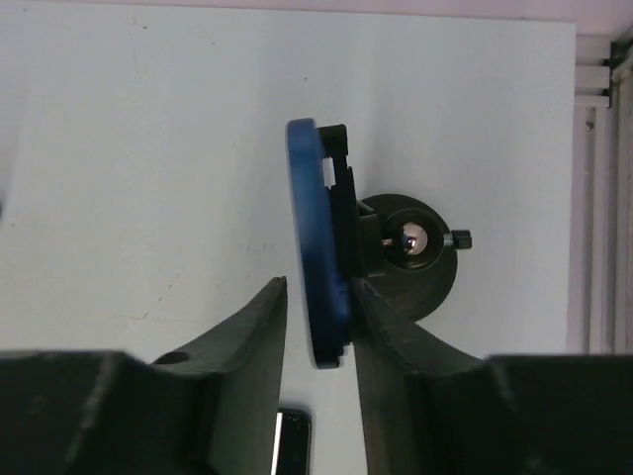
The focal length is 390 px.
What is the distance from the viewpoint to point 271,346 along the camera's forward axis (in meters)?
0.098

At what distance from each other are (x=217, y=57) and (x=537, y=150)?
30.7 cm

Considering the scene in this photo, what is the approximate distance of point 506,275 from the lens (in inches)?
12.79

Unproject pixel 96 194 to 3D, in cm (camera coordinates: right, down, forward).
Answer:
(-21.2, -4.3, 36.3)

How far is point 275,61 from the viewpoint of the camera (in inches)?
14.31

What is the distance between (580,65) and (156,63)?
1.309ft

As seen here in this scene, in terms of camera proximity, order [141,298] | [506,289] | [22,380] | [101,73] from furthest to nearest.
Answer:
[101,73] → [141,298] → [506,289] → [22,380]

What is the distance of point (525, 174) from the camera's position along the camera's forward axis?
334 millimetres

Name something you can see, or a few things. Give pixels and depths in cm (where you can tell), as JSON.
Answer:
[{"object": "slim blue phone", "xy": [321, 247], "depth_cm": 12.1}, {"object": "black round-based stand", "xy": [410, 263]}]

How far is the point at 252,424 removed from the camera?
7.4 centimetres

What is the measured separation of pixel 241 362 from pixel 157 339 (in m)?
0.309

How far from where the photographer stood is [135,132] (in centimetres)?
36.7

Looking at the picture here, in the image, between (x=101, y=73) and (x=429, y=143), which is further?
(x=101, y=73)

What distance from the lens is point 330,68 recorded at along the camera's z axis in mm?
359

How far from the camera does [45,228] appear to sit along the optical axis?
36.3 centimetres

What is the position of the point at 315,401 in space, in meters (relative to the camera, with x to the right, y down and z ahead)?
(-0.005, 0.136, 0.325)

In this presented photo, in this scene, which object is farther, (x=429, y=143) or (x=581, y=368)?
(x=429, y=143)

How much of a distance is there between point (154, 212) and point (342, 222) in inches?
10.40
